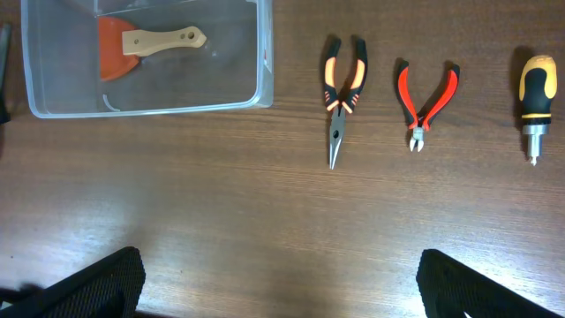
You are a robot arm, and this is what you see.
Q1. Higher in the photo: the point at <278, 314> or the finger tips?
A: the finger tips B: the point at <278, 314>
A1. A

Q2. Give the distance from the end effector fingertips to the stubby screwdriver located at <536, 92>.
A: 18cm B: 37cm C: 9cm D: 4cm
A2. B

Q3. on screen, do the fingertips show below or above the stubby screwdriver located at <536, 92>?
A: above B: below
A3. B

